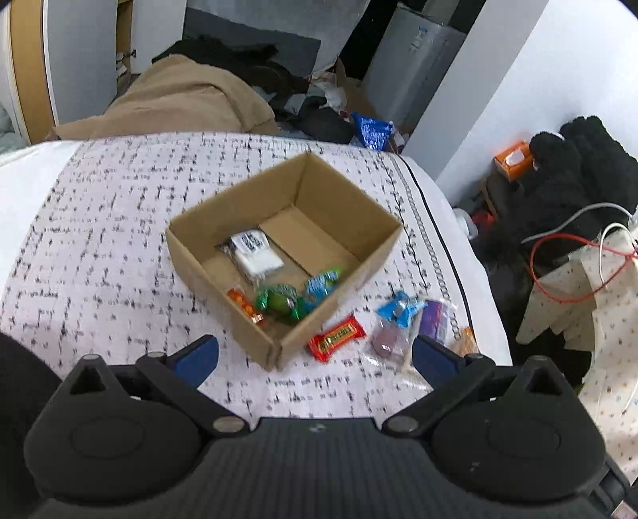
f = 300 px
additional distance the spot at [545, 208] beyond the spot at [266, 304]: 31.9cm
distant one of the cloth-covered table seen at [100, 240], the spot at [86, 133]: the spot at [86, 133]
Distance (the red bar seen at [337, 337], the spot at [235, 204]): 18.3cm
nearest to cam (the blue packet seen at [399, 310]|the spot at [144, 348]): the spot at [144, 348]
